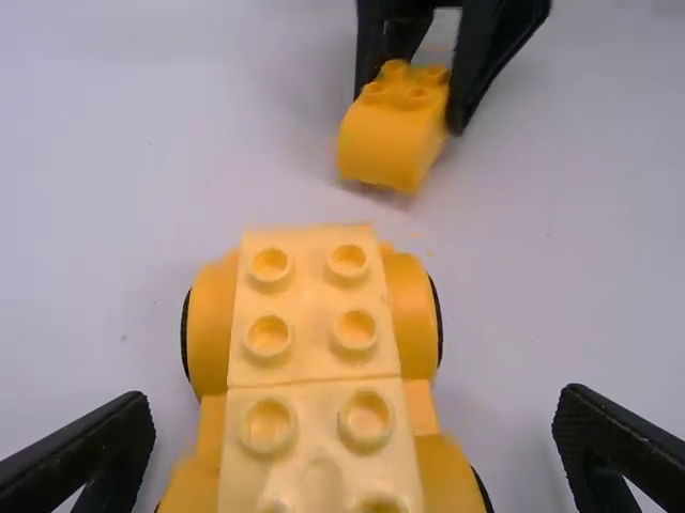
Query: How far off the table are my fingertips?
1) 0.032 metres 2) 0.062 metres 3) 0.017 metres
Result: 3) 0.017 metres
